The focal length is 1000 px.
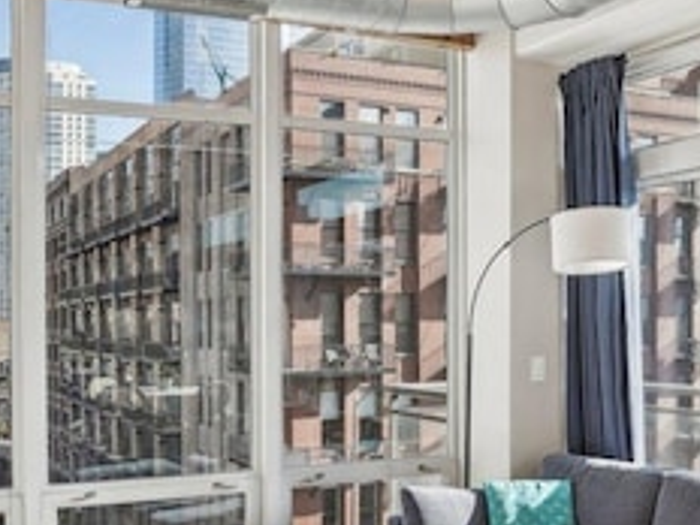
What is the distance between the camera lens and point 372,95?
5.16 metres

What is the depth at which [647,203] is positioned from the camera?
4.95m

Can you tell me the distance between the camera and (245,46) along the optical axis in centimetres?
490

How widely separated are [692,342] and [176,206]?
99.2 inches

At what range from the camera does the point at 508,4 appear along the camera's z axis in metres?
4.28

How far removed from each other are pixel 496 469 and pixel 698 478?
48.9 inches

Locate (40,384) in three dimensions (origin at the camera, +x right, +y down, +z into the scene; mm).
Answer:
(-1365, 547, 4375)

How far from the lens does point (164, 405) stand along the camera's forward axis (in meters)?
4.68

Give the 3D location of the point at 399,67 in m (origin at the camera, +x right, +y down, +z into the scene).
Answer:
(0.26, -1.00, 5.25)

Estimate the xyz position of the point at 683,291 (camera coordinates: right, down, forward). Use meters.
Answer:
(1.59, 0.15, 4.76)

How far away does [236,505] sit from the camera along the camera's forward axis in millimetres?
4803

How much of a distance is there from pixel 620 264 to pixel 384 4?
57.7 inches

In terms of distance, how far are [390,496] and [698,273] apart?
6.19ft

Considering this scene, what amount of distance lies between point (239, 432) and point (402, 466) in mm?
899

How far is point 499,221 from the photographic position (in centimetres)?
509

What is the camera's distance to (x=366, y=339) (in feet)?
16.7

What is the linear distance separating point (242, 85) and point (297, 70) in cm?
30

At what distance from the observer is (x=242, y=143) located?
192 inches
